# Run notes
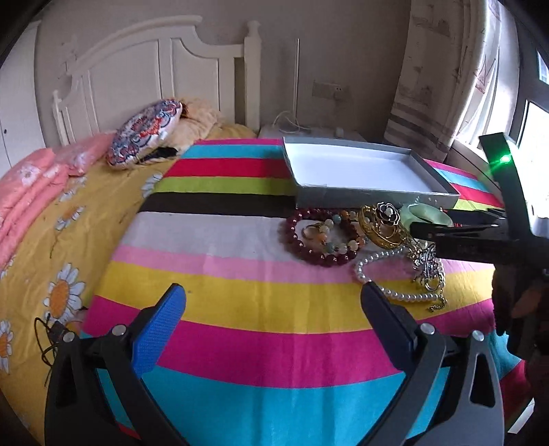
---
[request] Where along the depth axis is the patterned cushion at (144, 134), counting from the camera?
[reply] 0.590 m
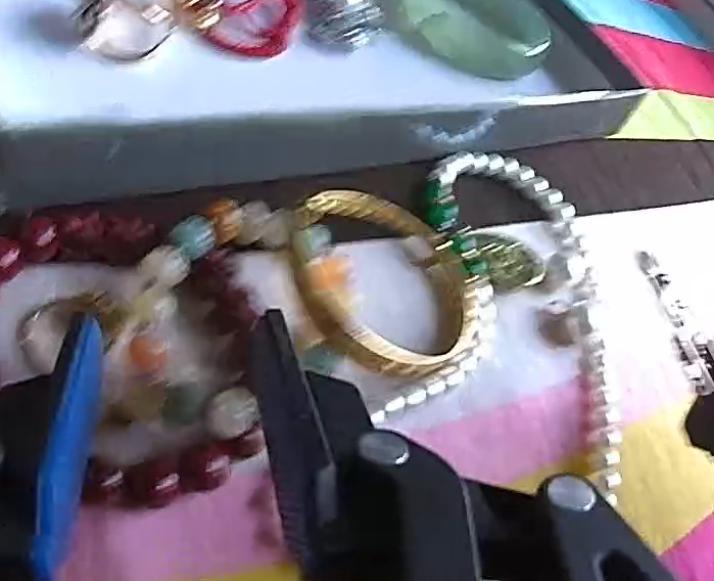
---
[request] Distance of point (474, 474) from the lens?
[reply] 0.169 m
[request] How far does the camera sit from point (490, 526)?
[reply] 0.082 m
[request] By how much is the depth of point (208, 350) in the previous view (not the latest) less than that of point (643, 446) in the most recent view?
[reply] 0.067 m
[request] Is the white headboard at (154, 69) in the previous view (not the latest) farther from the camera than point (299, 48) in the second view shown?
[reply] yes
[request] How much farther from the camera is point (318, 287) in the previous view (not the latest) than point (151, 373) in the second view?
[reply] 0.043 m
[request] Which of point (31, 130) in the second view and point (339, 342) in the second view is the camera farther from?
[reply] point (339, 342) in the second view
